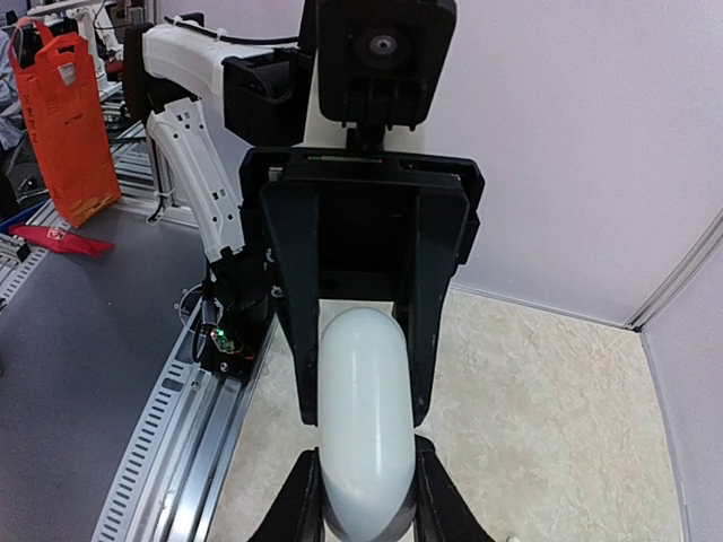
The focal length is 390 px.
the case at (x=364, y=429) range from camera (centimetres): 8
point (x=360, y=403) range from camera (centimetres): 9
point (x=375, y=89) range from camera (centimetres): 10
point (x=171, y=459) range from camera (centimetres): 38
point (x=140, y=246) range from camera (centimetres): 59
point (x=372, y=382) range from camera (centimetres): 9
